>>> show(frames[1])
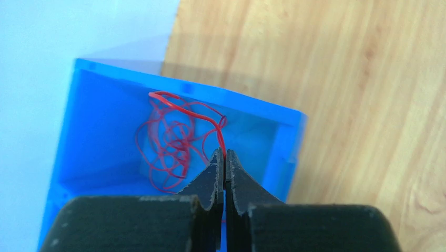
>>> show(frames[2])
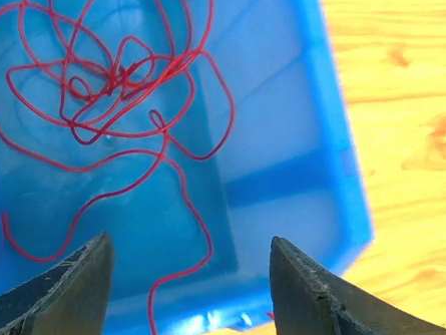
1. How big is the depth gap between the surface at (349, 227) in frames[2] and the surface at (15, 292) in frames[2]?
7.9 centimeters.
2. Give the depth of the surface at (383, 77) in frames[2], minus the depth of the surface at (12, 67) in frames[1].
12.7 centimeters.
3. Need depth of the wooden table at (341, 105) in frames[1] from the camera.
20.9 centimeters.
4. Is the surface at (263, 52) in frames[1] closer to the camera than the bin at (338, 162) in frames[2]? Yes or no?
No.
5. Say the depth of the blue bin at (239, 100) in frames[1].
14.8 centimeters.
